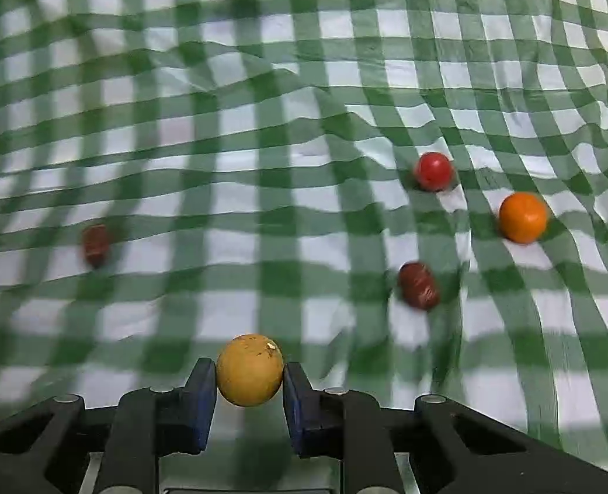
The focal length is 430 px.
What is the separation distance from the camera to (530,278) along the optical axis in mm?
261

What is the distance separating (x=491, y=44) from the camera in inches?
16.17

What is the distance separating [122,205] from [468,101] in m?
0.350

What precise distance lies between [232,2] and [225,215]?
0.257 metres

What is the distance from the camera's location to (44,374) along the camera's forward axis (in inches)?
8.18

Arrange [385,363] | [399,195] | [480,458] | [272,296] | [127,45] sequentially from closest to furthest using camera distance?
[480,458] → [385,363] → [272,296] → [399,195] → [127,45]

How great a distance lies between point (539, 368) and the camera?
20.9 cm

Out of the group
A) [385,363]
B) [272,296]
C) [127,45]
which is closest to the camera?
[385,363]

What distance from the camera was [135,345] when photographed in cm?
22.8

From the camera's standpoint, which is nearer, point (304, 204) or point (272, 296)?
point (272, 296)

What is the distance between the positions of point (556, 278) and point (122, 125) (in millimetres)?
410

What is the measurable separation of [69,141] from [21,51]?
0.136 m

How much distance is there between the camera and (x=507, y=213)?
29.4cm

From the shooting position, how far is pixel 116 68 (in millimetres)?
401

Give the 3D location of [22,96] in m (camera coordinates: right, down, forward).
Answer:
(-0.311, -0.177, 0.398)

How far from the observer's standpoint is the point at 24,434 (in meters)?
0.067

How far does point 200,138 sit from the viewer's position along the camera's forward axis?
39.6 centimetres

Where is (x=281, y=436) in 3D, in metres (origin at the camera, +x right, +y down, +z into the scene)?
(-0.009, 0.087, 0.189)

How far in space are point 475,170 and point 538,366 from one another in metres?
0.195

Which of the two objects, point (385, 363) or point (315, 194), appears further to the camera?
point (315, 194)

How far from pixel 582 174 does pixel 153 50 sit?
0.441 m

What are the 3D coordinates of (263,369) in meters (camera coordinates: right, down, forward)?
(-0.013, 0.039, 0.134)

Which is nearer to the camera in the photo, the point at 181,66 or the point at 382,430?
the point at 382,430
